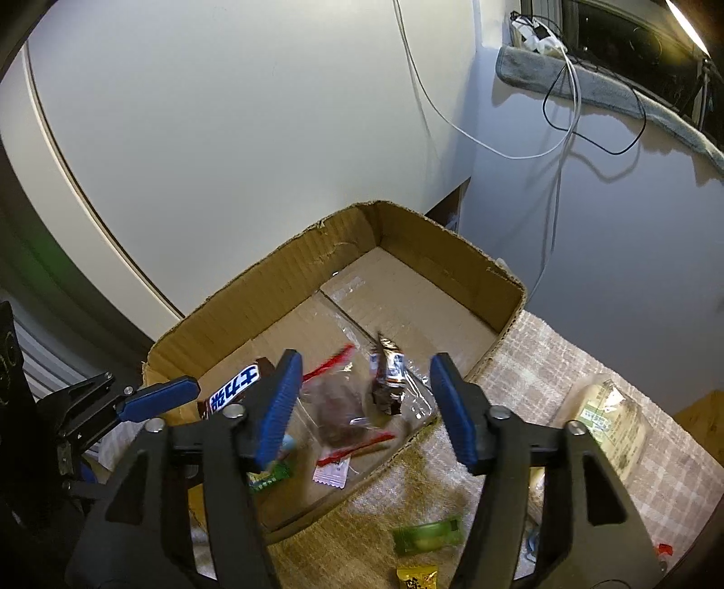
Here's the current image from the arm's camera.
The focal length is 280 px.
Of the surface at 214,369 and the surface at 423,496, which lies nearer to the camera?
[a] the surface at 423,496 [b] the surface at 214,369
[a] the surface at 423,496

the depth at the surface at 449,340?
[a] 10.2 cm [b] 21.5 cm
[b] 21.5 cm

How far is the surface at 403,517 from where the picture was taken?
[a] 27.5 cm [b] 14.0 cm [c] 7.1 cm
[b] 14.0 cm

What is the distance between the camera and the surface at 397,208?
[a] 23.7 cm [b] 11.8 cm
[a] 23.7 cm

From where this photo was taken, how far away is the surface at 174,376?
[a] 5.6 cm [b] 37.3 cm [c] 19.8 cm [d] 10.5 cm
[c] 19.8 cm

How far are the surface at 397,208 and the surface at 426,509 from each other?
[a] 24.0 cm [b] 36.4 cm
[a] 24.0 cm

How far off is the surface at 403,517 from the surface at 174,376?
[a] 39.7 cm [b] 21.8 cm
[b] 21.8 cm

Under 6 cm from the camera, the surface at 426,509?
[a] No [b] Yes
[a] No

